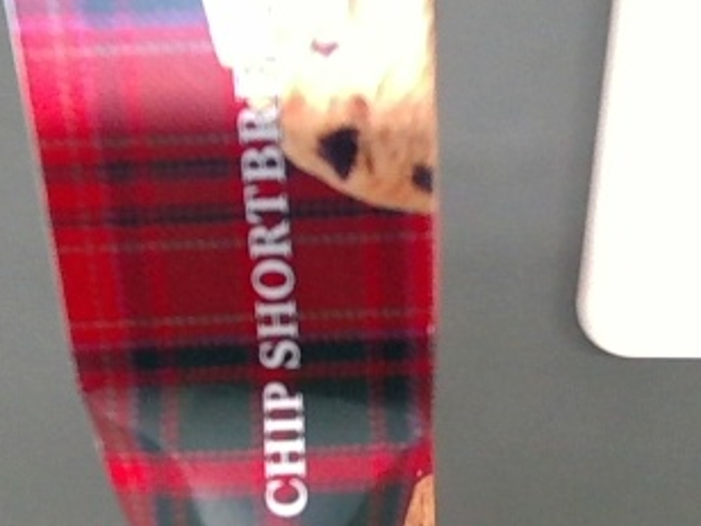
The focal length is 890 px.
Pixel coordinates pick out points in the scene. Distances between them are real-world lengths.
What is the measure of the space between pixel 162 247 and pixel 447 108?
16.31 inches

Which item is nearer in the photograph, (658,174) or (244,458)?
(244,458)

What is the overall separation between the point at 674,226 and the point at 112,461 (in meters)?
0.467

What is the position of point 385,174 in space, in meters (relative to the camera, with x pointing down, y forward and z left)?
(-0.008, 0.084, -0.003)

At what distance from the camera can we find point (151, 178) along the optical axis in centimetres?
8.4

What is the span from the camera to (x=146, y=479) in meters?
0.089

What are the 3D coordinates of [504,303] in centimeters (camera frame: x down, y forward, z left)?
(2.4, 51.2, -9.0)

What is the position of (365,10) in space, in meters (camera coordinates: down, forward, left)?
(-0.022, 0.082, -0.001)

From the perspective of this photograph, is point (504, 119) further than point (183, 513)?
Yes

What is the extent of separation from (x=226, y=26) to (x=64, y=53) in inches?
0.59

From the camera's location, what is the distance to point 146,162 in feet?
0.276

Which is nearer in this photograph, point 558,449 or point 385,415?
point 385,415

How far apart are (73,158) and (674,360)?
49.8cm

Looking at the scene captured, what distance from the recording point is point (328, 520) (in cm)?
8.8

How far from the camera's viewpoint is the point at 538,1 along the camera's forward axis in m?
0.473

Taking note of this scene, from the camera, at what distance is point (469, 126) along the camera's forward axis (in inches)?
19.18

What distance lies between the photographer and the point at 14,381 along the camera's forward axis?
0.518 metres

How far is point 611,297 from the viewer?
51.6 centimetres

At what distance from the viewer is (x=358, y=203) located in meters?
0.084

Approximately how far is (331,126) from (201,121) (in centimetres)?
1.2

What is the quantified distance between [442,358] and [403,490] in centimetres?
43.5
